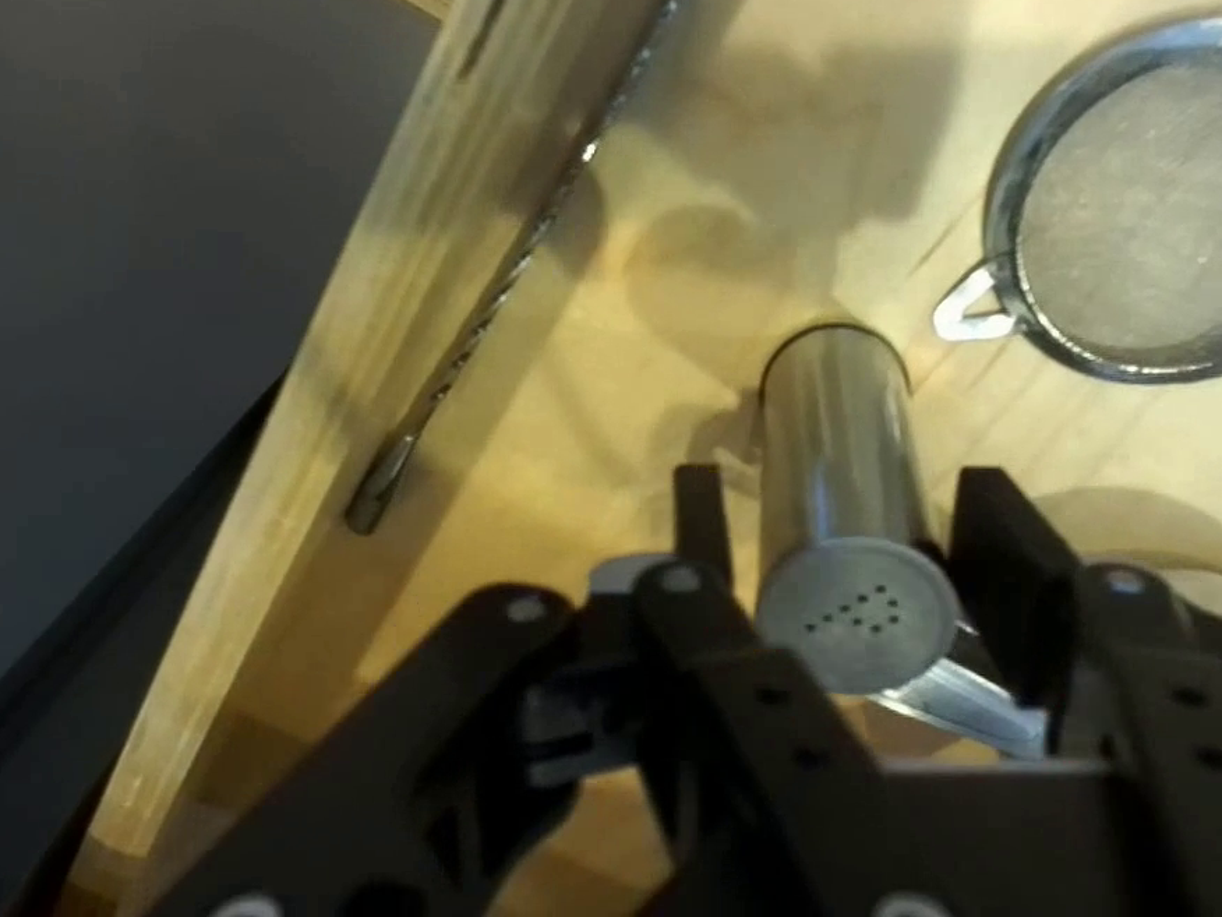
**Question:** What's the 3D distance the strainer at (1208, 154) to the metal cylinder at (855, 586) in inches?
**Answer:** About 4.6 in.

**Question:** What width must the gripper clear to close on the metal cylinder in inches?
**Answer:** Just about 1.1 in.

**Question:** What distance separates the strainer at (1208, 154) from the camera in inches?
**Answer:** 7.8 in or so.

